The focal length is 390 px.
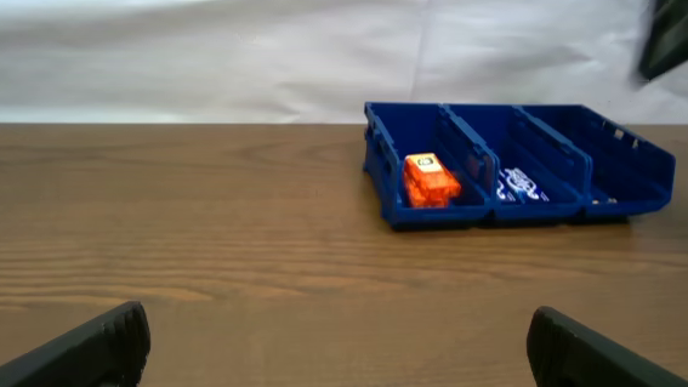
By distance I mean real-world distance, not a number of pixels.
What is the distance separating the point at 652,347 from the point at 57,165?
0.623 metres

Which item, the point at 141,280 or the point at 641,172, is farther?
the point at 641,172

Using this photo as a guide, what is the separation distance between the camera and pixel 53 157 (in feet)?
1.579

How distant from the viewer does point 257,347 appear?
27.8 cm

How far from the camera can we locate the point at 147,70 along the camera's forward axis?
1.776 ft

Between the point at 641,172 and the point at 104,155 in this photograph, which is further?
the point at 104,155

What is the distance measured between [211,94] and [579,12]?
552 mm

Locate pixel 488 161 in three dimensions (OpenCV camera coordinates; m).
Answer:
(0.138, -0.030, 0.382)

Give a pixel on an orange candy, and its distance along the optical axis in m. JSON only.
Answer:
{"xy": [430, 176], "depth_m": 0.407}

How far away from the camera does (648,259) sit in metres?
0.395

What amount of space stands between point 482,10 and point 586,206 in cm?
31.6

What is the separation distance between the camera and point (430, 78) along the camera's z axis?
598 millimetres

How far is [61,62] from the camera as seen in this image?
520mm

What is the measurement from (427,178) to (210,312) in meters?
0.240

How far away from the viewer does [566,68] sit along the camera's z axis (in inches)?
24.56

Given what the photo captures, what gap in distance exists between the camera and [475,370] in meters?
0.277

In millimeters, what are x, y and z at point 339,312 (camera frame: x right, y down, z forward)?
(-4, 93, 310)

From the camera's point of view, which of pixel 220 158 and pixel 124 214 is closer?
pixel 124 214

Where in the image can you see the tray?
[515, 165]
